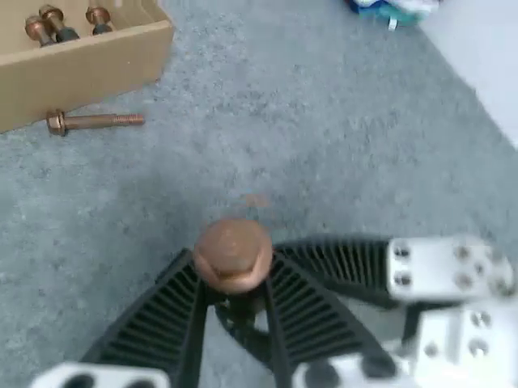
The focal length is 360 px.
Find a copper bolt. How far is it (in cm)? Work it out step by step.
Pixel: (232, 255)
Endpoints: (231, 294), (234, 218)
Size in pixels = sqrt((234 - 231)^2 + (294 - 218)^2) = 76 px
Real size: about 2.2 cm
Distance = focal length * real size / size in pixels = 360 * 2.2 / 76 = 10.4 cm
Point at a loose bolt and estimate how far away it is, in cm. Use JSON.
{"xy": [92, 122], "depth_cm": 29.3}
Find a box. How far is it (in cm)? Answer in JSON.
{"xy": [80, 68], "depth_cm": 26.6}
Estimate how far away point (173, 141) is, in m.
0.33
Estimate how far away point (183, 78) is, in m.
0.36
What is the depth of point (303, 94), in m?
0.43
